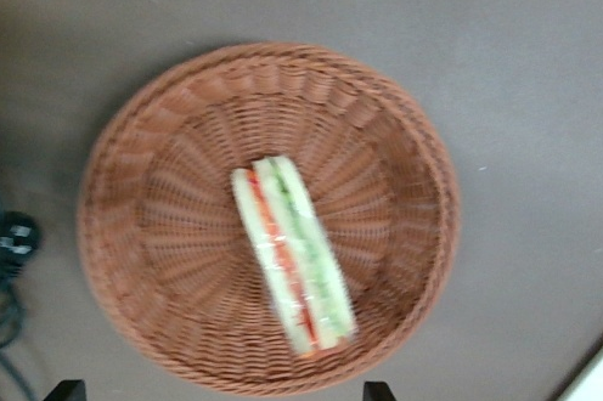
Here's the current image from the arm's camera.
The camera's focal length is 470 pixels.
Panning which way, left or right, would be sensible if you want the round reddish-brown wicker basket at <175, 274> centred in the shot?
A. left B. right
A.
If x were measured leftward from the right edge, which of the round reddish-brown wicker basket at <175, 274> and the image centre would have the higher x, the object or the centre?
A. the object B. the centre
A.
